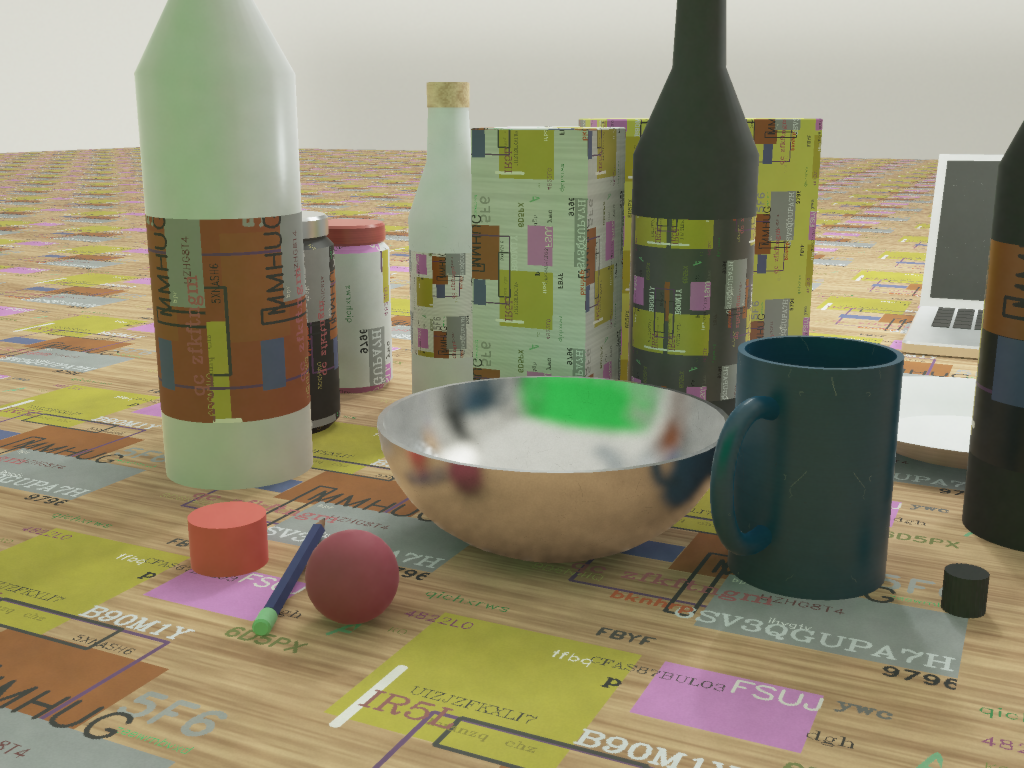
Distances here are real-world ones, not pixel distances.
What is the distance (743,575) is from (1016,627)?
11.6cm

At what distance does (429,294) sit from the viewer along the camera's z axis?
0.784 metres

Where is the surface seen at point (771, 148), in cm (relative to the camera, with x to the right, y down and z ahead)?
(18.7, -17.0, 79.9)

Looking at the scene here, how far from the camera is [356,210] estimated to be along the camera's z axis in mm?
2391

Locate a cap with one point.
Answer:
[965, 590]

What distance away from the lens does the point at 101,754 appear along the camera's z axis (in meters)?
0.377

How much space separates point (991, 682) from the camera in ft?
1.391

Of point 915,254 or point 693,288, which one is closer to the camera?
point 693,288

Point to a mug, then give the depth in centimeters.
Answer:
(809,465), 48.1 centimeters

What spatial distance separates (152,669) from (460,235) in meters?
0.414

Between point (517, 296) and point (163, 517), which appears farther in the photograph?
point (517, 296)

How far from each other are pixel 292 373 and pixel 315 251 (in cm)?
10.8

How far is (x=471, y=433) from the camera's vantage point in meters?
0.626

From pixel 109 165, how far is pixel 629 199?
394.6cm

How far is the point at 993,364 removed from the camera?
0.549 meters

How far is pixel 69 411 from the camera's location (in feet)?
2.641

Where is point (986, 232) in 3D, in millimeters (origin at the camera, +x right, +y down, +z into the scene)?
(500, -160, 1168)

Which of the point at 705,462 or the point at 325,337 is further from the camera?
the point at 325,337

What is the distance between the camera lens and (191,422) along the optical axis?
0.632 meters
